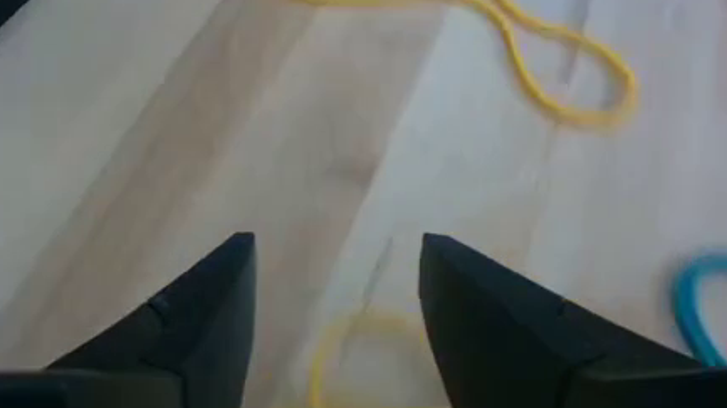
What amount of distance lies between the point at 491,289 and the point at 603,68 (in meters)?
0.138

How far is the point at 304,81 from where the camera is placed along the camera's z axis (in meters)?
0.176

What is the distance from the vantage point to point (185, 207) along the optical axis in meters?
0.151

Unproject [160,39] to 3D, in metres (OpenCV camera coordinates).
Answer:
(-0.070, -0.057, 0.178)

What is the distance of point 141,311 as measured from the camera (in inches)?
2.68

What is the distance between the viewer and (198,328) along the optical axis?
65 millimetres

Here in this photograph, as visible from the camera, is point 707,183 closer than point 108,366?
No

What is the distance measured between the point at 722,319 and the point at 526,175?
60mm

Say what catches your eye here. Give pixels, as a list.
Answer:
- longer yellow band (496, 19)

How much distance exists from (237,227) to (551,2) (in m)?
0.142

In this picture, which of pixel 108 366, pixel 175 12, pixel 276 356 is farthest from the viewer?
pixel 175 12

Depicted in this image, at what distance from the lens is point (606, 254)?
0.160m

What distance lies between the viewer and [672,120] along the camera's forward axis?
0.185 metres

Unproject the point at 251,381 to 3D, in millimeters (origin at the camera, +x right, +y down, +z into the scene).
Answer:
(-27, 43, 133)

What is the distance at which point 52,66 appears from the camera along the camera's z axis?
16.8cm

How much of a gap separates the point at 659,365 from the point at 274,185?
0.111 m

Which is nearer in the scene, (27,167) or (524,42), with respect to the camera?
(27,167)

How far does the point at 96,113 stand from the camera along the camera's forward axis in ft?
0.531
